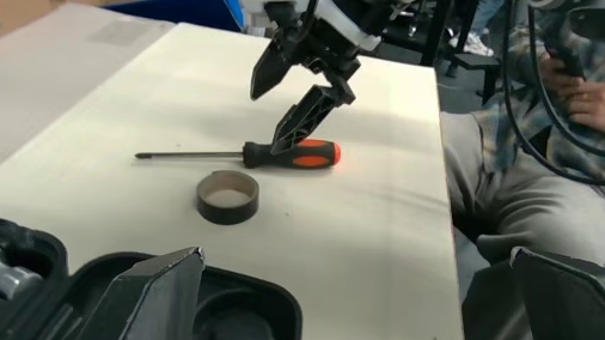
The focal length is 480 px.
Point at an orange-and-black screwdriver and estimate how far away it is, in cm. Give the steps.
Position in the image: (310, 155)
Edge pixels: (135, 154), (340, 154)
Apparent size = 340 − 135 = 205 px
Real size ≈ 18.3 cm
Depth = focal length × real size ÷ apparent size = 480 × 18.3 ÷ 205 = 42.8 cm
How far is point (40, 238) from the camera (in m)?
0.29
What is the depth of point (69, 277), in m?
0.27
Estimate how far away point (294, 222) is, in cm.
37.8
